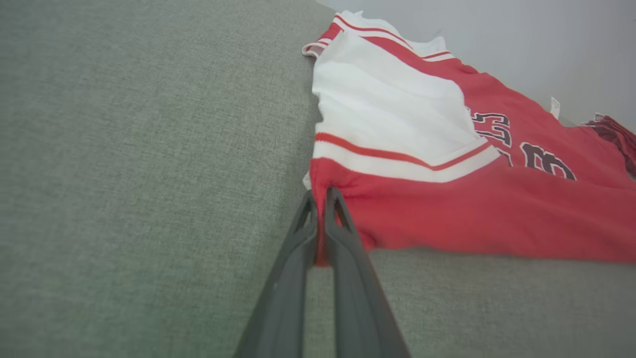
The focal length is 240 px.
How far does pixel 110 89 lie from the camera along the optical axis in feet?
0.43

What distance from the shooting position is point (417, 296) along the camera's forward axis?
133 mm

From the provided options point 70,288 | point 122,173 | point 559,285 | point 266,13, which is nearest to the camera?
point 70,288

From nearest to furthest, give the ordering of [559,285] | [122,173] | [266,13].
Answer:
[122,173] < [559,285] < [266,13]

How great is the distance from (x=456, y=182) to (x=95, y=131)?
0.729 ft

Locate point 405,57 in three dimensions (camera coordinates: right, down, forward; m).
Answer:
(0.087, -0.133, 0.242)

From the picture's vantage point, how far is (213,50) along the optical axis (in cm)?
17.4

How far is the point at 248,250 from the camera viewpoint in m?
0.12

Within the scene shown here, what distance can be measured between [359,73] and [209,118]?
0.408 ft

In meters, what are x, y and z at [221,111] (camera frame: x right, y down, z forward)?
(-0.060, -0.048, 0.148)

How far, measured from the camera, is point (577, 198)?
21.3 centimetres

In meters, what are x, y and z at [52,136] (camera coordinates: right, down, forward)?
(-0.130, -0.026, 0.111)

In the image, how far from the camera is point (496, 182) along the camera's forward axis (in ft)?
0.62

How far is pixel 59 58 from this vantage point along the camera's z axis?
5.23 inches

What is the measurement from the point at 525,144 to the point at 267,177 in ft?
0.88

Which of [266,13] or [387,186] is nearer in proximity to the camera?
[387,186]

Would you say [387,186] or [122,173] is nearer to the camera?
[122,173]

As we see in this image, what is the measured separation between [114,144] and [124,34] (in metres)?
0.10

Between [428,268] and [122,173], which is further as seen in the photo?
[428,268]

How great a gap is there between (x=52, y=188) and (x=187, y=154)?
58 mm

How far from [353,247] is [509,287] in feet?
0.48

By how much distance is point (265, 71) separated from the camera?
0.586 feet

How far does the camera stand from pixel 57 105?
118 millimetres
